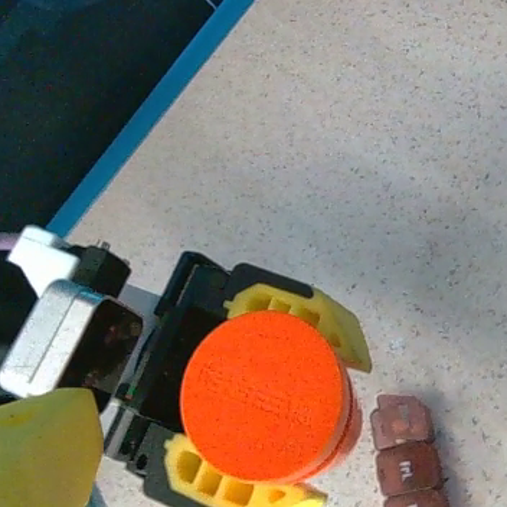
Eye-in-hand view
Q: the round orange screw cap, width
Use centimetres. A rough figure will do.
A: About 5 cm
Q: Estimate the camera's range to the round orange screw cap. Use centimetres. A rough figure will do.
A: About 18 cm
